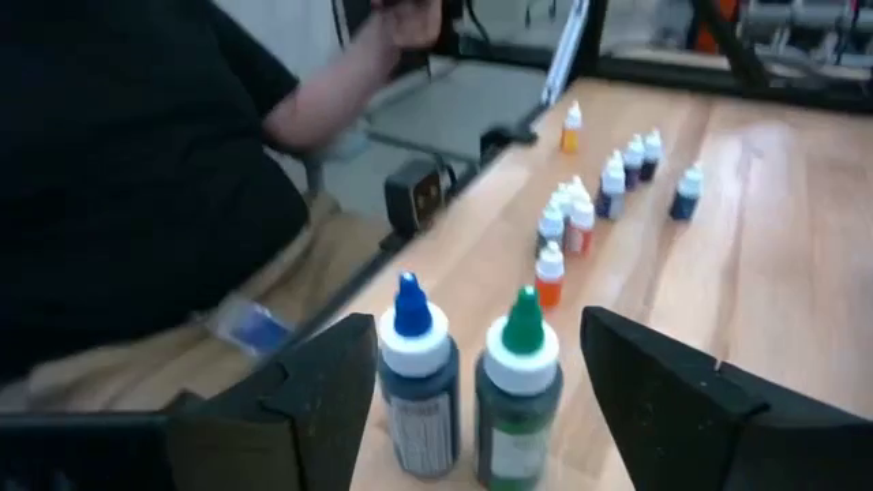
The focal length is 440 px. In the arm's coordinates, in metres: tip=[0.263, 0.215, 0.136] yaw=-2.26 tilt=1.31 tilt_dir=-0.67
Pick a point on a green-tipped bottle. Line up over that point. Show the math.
Green-tipped bottle: pixel (519, 389)
Spot straight below the gripper: below the image
Error right in the image ≈ 0.014 m
Error up in the image ≈ 0.022 m
Image right, in the arm's axes = (cos(yaw), sin(yaw)) = (cos(-2.26), sin(-2.26)) = (-0.636, -0.772)
Image up, in the arm's axes = (-sin(yaw), cos(yaw)) = (0.772, -0.636)
Move = error right × image right + error up × image up = 0.014 × (-0.636, -0.772) + 0.022 × (0.772, -0.636) = (0.008, -0.025) m
Goal = tip + move = (0.263, 0.215) + (0.008, -0.025) = (0.271, 0.190) m
Length of the move = √(0.008² + (-0.025)²) = 0.026 m
Lined up before the move (within 0.02 m)? 0.026 ≥ 0.02, so no
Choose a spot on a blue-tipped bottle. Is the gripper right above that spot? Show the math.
Blue-tipped bottle: pixel (412, 371)
Spot straight below the gripper: below the image
Error right in the image ≈ -0.025 m
Error up in the image ≈ 0.032 m
Image right, in the arm's axes = (cos(yaw), sin(yaw)) = (cos(-2.26), sin(-2.26)) = (-0.636, -0.772)
Image up, in the arm's axes = (-sin(yaw), cos(yaw)) = (0.772, -0.636)
Move = error right × image right + error up × image up = -0.025 × (-0.636, -0.772) + 0.032 × (0.772, -0.636) = (0.041, -0.001) m
Goal = tip + move = (0.263, 0.215) + (0.041, -0.001) = (0.304, 0.214) m
Length of the move = √(0.041² + (-0.001)²) = 0.041 m
Lined up (within 0.02 m)? 0.041 ≥ 0.02, so no
